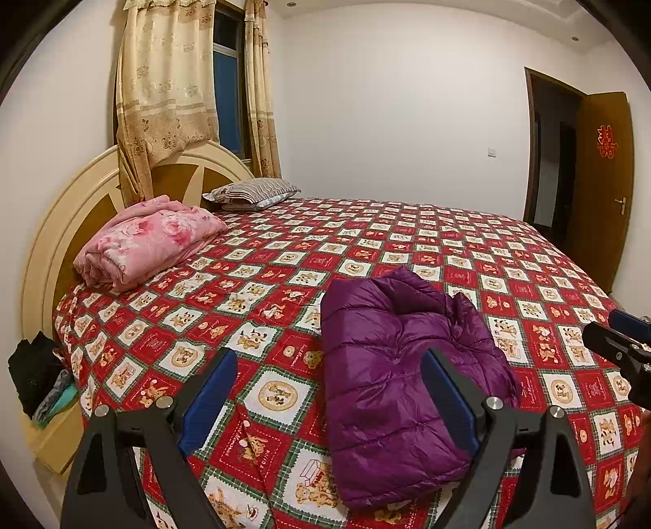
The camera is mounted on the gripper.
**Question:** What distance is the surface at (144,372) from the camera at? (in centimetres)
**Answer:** Looks like 32.0 centimetres.

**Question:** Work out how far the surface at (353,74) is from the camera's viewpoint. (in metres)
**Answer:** About 1.731 metres from the camera.

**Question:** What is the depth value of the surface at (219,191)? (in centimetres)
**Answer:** Roughly 135.5 centimetres from the viewpoint.

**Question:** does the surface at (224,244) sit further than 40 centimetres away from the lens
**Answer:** yes

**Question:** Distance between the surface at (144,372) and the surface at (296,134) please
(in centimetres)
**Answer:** Around 241.3 centimetres.

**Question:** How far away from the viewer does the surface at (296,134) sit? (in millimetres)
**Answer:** 2144 millimetres or so.

